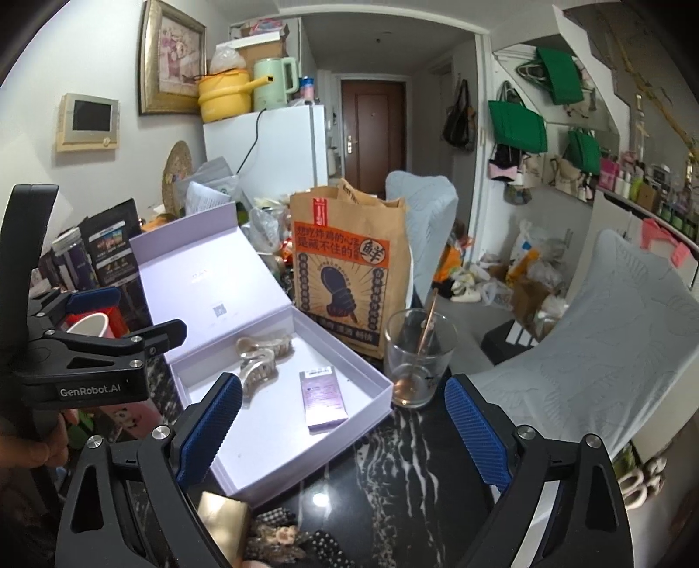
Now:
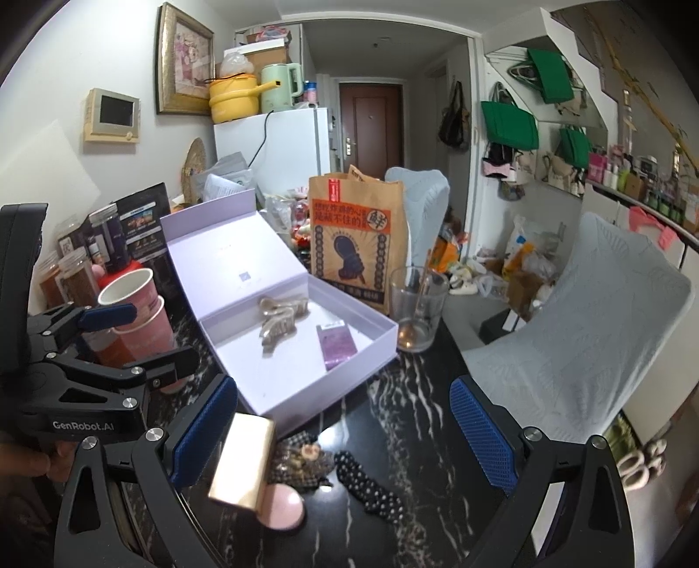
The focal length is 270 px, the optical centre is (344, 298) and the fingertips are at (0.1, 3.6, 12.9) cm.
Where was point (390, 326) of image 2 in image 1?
[385, 385]
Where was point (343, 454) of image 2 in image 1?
[322, 536]
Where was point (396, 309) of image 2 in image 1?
[392, 355]
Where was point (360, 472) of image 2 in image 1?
[340, 557]
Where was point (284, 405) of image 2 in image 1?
[260, 482]
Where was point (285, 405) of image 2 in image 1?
[261, 482]
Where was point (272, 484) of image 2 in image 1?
[248, 560]
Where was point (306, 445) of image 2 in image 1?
[282, 527]
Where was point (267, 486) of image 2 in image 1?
[243, 561]
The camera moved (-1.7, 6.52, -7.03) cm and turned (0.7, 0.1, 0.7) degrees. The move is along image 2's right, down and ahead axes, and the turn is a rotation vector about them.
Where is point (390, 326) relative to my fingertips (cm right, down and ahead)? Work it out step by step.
Same point in image 1: (385, 385)
Lens distortion: small
Corrected for the turn = (385, 385) rotated by (-0.7, -0.1, -0.7) degrees = (386, 388)
Disparity in y = 388 - 326 = 62 px
Pixels from centre = 388 - 298 = 90 px
Depth = (focal length * move down - pixels from centre * move ahead) / disparity = (270 * 6.52 - 90 * (-7.03)) / 62 = (1760.4 - (-632.7)) / 62 = 2393.1 / 62 = 38.6 cm
Right of the camera ≈ 6.7 cm
Down from the camera ≈ 4.1 cm
Offset = (right, down, depth) - fingertips = (6.7, 4.1, 38.6) - (0.1, 3.6, 12.9) = (6.6, 0.5, 25.7) cm
Between the fingers? no
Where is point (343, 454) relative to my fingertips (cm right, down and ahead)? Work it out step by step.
Same point in image 1: (322, 536)
Lens distortion: too large to triangulate
Depth ≈ 24.7 cm
Right of the camera ≈ -0.1 cm
Down from the camera ≈ 16.3 cm
Offset = (right, down, depth) - fingertips = (-0.1, 16.3, 24.7) - (0.1, 3.6, 12.9) = (-0.2, 12.7, 11.8) cm
Between the fingers? no
